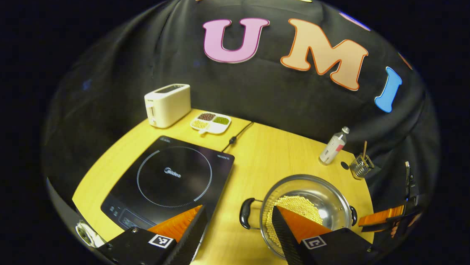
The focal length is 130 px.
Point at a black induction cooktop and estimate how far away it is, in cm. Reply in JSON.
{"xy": [169, 182], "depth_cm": 27.7}
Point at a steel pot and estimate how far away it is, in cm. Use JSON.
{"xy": [328, 199], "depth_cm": 29.8}
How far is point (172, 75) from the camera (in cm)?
54.9
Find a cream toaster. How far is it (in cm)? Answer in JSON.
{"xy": [167, 105], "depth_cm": 44.9}
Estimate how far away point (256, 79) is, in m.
0.479
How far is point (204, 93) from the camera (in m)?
0.594
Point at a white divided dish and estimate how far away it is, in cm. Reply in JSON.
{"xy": [210, 123], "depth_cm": 55.8}
